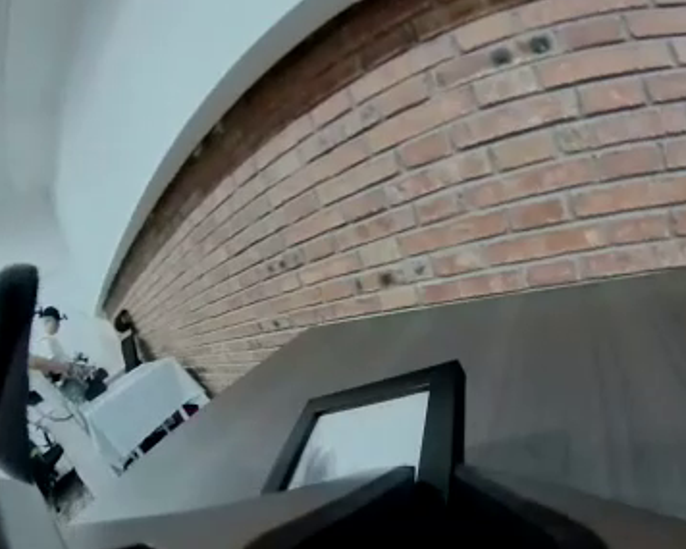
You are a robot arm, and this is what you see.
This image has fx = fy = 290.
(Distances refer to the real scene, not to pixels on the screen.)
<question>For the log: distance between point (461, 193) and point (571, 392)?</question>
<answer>Around 432 millimetres.</answer>
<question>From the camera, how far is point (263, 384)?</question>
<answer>Around 629 millimetres.</answer>
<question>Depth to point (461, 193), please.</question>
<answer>Around 540 millimetres.</answer>
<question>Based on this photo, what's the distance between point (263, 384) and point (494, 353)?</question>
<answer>Around 494 millimetres.</answer>
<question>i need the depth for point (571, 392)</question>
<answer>Around 213 millimetres.</answer>
